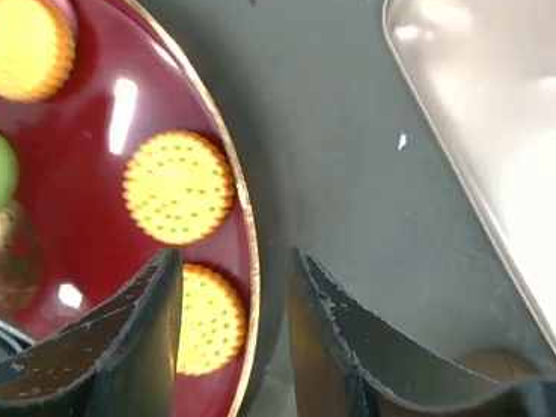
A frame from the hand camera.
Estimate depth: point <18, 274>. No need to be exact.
Depth: 0.28 metres.
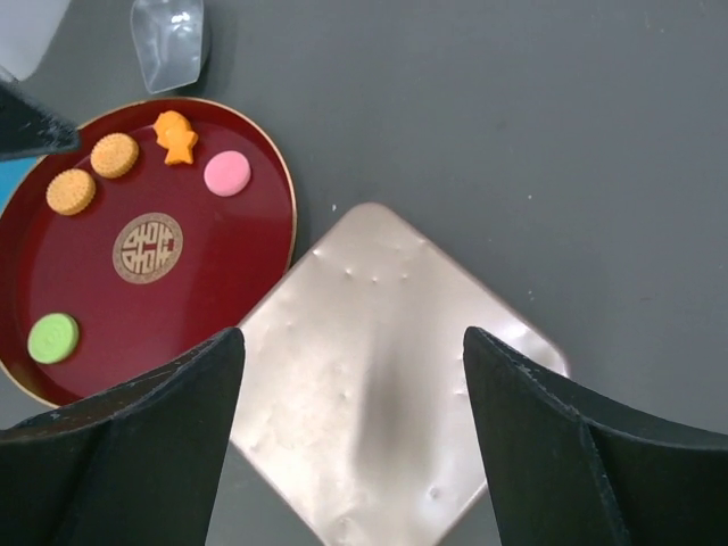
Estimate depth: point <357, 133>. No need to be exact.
Depth: 0.42 metres.
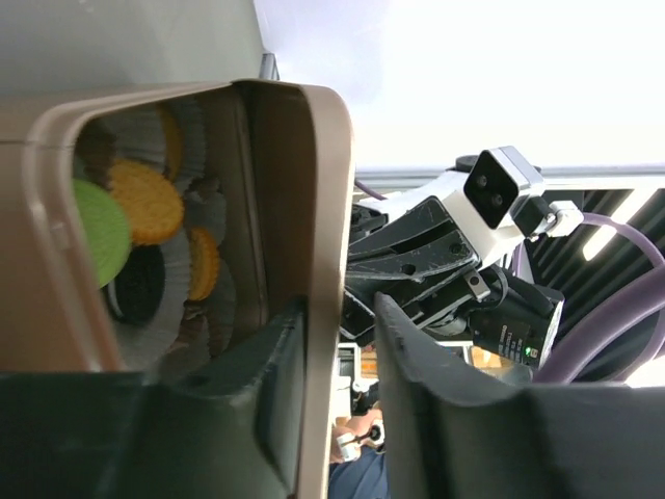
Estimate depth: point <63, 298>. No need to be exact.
Depth: 0.10 metres.
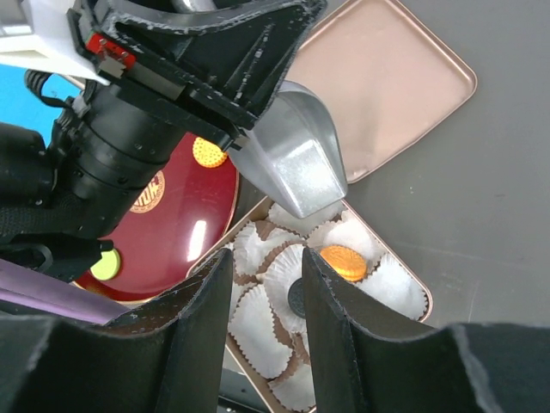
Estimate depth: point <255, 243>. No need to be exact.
Depth: 0.38 metres.
